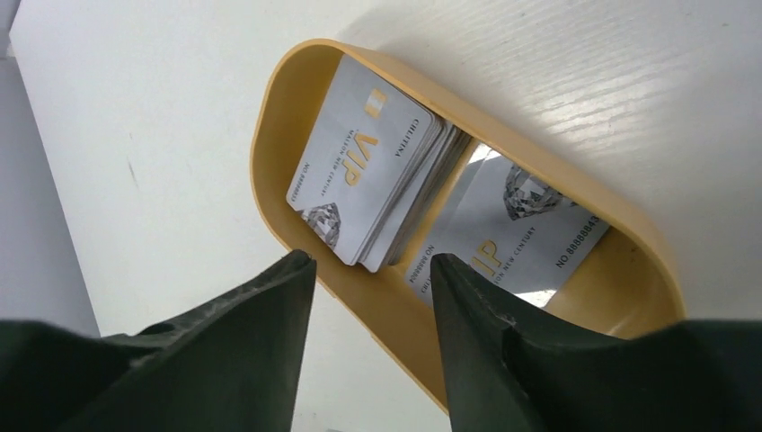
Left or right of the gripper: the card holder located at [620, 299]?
I'm going with right.
